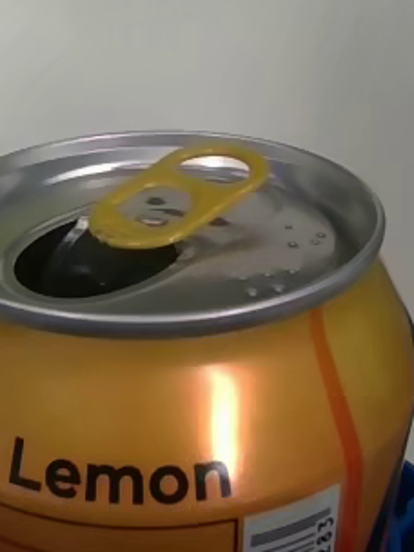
1. How far back from the lens is the surface at (275,48)?
0.491 meters
2. How far back from the lens is the surface at (307,108)?
0.493 meters
3. How far back from the lens is the surface at (140,44)?
0.471 meters
4. How far back from the lens is the surface at (0,77)?
0.451 meters
5. How far back from the lens is the surface at (391,4)?
0.512 meters
6. How far back from the lens is the surface at (137,75)?
0.470 meters
7. What is the direct line distance between the surface at (39,86) and the surface at (137,75)?
0.066 meters
8. depth from camera for the surface at (39,86)
0.456 meters
